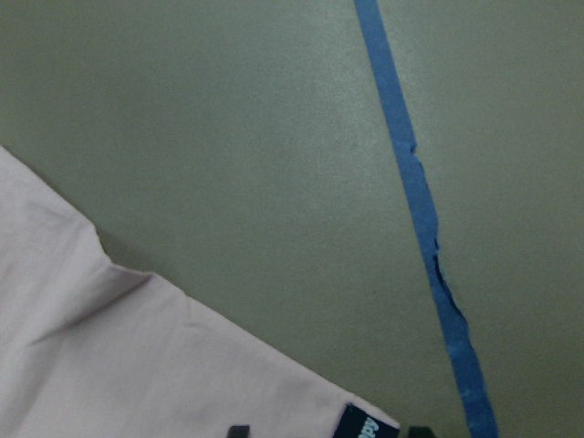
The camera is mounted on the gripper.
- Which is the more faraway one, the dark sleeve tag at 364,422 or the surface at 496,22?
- the surface at 496,22
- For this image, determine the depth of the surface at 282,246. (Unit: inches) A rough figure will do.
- Somewhere near 7 in.
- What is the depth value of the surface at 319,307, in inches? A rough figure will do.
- Estimated at 7 in.
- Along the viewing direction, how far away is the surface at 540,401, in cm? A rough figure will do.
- 15 cm, roughly.
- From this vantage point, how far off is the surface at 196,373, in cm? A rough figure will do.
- The depth is 17 cm.
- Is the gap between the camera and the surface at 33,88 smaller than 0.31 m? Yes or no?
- yes
